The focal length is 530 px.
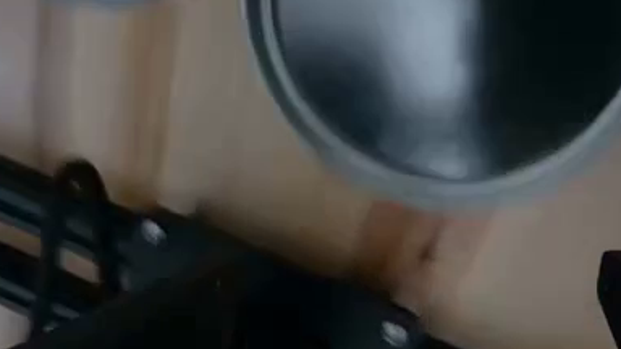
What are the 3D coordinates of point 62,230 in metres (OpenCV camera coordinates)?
(-0.110, 0.025, 0.251)

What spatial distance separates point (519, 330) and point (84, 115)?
0.693 feet

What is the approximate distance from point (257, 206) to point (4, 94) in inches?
5.04

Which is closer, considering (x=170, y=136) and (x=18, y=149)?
(x=170, y=136)

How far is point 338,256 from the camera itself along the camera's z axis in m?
0.23

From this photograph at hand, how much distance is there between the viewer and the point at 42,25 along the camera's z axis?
0.23 meters

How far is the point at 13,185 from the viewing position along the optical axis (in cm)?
25.9

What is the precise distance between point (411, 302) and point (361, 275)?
0.03m

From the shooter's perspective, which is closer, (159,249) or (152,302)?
(152,302)

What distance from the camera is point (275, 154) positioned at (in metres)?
0.22

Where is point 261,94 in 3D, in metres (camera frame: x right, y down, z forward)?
(-0.019, -0.031, 0.211)

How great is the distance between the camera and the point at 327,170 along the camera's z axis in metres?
0.21

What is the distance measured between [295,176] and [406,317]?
0.07 m

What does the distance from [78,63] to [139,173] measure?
0.171 feet

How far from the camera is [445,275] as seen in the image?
213 mm

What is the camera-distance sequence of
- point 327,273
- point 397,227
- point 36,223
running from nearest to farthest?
point 397,227 < point 327,273 < point 36,223

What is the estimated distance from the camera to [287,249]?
0.771 ft

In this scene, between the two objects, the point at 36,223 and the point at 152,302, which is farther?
the point at 36,223

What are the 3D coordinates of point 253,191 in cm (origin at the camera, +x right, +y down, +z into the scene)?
(-2.4, 0.7, 23.0)

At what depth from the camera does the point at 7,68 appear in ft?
0.82

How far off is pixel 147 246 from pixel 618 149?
18.8cm

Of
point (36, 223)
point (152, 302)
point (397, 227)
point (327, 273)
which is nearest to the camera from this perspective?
point (152, 302)

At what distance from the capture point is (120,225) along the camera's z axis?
240 millimetres
